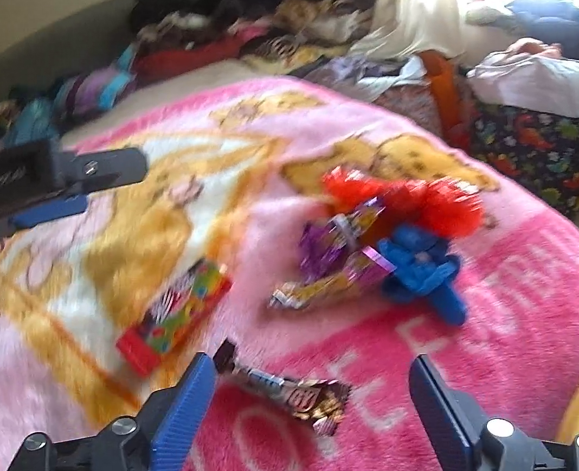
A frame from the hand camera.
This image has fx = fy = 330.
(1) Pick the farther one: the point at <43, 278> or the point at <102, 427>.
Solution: point at <43, 278>
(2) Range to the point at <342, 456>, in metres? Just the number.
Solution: 0.143
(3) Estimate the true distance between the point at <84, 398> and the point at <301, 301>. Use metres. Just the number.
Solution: 0.171
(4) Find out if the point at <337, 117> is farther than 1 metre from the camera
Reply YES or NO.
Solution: NO
